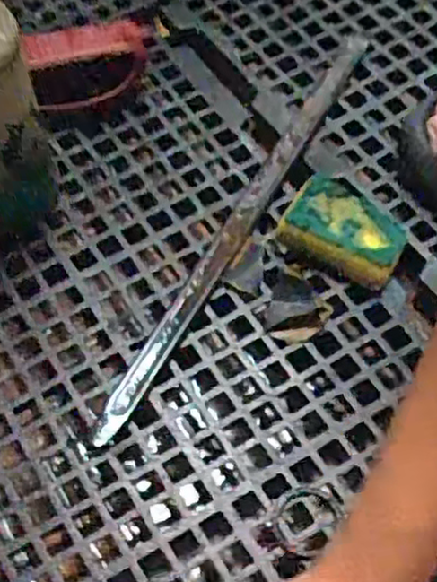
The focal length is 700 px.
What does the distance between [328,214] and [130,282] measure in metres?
0.171

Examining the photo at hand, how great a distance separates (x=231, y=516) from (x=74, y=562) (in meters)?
0.114

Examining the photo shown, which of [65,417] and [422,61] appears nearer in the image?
[65,417]

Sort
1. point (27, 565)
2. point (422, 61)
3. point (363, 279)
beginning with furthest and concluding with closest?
point (422, 61) > point (363, 279) > point (27, 565)

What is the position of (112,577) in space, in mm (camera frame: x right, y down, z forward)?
(-72, 194, 453)

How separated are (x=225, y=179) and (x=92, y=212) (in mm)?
120

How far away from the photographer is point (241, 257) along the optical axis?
585 millimetres

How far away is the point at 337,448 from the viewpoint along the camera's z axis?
50.8cm

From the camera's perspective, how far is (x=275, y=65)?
2.356ft

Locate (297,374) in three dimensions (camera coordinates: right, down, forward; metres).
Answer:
(0.061, 0.065, 0.543)

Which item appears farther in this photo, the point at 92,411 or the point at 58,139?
the point at 58,139

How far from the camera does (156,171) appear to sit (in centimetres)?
64.6

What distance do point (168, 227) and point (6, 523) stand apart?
10.84 inches

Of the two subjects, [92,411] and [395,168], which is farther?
[395,168]

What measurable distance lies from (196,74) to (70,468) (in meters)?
0.399

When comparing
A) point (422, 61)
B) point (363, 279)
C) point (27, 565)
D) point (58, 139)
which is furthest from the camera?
point (422, 61)

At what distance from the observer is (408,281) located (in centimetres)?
57.8

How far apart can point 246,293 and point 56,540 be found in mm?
241

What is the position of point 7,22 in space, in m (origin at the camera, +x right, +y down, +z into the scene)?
(-0.146, -0.182, 0.507)

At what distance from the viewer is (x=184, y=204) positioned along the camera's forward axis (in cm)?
62.3

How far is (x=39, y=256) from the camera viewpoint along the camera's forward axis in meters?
0.583

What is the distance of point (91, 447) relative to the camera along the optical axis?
1.652ft

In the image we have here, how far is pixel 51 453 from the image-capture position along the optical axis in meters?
0.504
